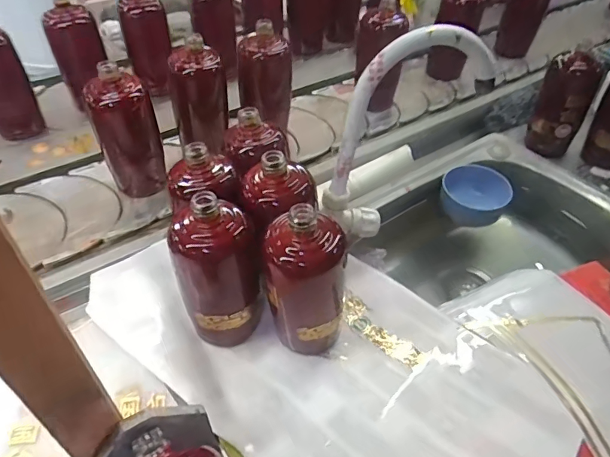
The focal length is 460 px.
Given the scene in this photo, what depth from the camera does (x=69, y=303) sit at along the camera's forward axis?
0.53m

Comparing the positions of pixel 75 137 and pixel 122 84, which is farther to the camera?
pixel 75 137

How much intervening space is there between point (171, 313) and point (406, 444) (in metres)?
0.30

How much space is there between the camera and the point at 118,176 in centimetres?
66.4

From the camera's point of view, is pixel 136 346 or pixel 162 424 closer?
pixel 162 424

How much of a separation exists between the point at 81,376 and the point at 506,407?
0.41 m

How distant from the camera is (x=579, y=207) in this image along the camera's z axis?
2.515 feet

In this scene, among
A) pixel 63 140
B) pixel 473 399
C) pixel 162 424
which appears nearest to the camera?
pixel 162 424

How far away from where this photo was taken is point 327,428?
0.46m

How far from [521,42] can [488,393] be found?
32.67 inches

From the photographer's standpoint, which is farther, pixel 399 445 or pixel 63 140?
pixel 63 140

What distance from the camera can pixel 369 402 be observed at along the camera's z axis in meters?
0.48

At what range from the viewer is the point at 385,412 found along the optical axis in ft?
1.55

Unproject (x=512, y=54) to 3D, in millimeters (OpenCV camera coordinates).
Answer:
(473, -397, 1045)

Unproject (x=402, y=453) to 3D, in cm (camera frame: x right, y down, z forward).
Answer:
(9.5, 21.7, 44.4)

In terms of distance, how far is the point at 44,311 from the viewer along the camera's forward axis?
248 millimetres

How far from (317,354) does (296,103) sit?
515mm

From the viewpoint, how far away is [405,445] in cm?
44.9

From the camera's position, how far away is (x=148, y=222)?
2.084 ft

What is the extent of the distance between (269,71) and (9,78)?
0.41 metres

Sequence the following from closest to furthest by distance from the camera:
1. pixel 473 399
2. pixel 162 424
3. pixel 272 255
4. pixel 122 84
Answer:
pixel 162 424, pixel 272 255, pixel 473 399, pixel 122 84

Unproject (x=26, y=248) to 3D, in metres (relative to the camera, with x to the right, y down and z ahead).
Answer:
(-0.359, 0.026, 0.592)

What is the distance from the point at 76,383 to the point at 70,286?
28.8cm
